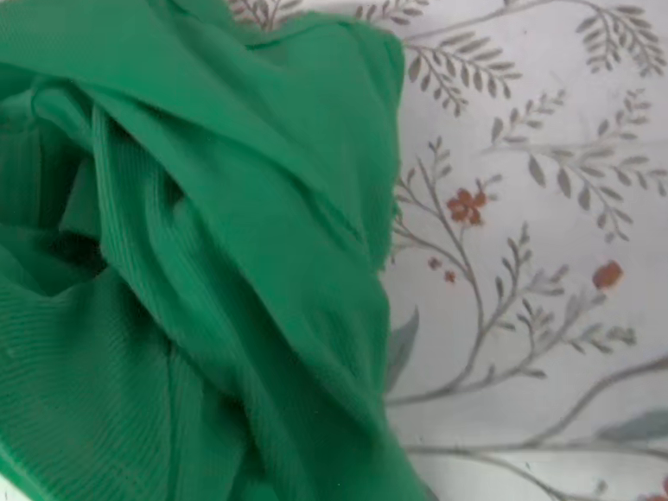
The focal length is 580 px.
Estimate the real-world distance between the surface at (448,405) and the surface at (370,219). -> 6.7 cm.
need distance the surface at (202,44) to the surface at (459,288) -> 12.2 cm.
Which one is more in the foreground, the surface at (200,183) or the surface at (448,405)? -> The surface at (200,183).
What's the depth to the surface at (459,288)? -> 23.2 cm.
